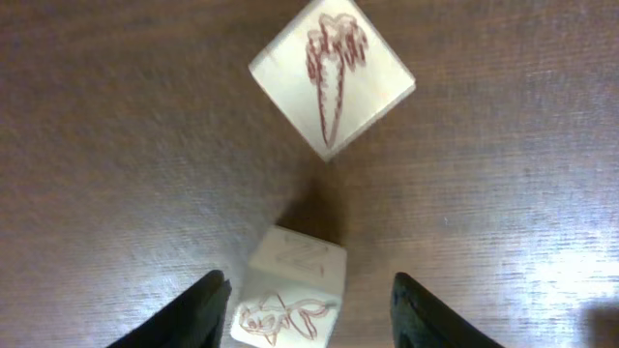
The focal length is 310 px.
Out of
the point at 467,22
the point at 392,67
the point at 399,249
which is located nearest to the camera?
the point at 392,67

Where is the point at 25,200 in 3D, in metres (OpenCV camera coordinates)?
(-0.126, 0.012, 0.139)

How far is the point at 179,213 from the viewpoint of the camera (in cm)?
12.9

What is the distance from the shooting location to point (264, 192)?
4.76 inches

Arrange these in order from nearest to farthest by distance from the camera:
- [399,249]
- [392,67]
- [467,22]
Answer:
[392,67] < [467,22] < [399,249]

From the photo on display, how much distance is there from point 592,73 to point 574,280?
0.07m

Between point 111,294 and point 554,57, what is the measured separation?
197 millimetres

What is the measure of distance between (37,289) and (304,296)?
0.466 ft

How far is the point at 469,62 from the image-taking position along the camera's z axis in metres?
0.10

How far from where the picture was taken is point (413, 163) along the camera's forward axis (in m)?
0.11

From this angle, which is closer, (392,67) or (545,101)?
(392,67)

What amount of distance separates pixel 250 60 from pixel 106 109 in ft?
0.20

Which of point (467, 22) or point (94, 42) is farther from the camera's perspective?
point (94, 42)

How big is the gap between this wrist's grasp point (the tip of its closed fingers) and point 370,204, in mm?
39

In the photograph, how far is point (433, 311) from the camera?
68mm

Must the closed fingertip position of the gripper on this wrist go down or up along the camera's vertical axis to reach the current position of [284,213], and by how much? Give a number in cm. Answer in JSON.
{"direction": "up", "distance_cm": 1.9}

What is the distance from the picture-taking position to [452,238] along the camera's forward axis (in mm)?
114

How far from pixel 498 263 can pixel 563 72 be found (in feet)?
0.22

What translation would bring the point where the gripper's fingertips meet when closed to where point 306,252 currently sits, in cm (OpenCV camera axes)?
(0.0, -0.7, 1.5)

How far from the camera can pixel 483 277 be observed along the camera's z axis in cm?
11.6

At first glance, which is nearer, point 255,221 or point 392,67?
point 392,67

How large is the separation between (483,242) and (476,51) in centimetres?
6.6

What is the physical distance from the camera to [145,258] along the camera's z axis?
0.14 meters

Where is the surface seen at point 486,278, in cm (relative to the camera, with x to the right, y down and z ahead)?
(6.7, 3.9, 11.5)

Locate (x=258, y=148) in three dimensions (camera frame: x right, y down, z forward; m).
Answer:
(-0.018, -0.009, 0.117)

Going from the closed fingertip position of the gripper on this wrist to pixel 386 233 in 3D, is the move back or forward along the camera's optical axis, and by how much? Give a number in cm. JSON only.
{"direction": "forward", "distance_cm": 2.3}

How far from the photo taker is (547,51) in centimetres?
9.6
